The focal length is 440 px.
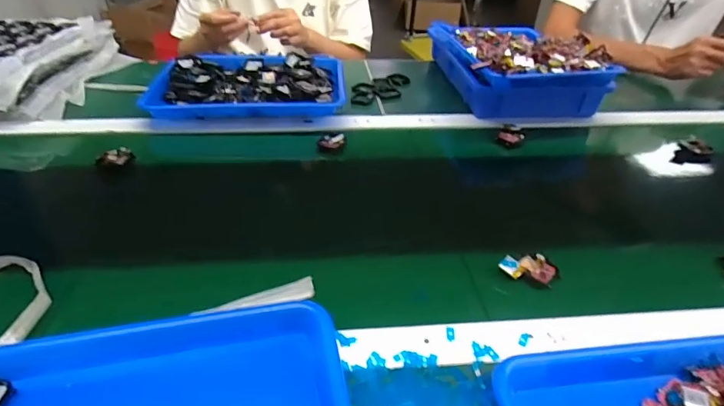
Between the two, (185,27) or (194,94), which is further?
(185,27)

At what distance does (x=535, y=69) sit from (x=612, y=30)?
0.548 meters

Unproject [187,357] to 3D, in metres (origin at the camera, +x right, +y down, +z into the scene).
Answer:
(-0.153, 0.136, 0.387)

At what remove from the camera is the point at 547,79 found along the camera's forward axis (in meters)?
0.699

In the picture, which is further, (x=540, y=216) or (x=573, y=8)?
(x=540, y=216)

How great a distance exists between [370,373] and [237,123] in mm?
486

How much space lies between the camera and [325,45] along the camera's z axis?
0.997m

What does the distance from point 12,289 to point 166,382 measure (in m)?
0.223

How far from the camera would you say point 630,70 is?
3.204 feet

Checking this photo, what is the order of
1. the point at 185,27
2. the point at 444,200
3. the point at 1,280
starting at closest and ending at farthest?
the point at 1,280 → the point at 185,27 → the point at 444,200

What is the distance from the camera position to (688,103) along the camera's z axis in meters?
0.951

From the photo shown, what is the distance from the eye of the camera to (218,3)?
100.6 cm

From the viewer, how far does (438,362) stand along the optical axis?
39.0 cm

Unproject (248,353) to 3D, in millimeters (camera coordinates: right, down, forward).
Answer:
(-100, 133, 392)

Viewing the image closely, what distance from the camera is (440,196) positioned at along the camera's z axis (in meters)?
1.429

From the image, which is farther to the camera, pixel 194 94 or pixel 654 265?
pixel 654 265

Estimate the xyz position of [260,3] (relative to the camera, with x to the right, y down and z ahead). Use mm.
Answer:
(-231, -453, 999)

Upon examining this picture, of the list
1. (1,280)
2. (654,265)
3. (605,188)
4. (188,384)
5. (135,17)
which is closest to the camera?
(188,384)

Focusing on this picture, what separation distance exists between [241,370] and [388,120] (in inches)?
19.08

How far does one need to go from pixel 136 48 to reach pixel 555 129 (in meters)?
2.189

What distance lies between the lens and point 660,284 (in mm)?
840

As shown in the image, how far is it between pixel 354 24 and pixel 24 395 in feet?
3.107

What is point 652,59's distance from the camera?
3.009ft
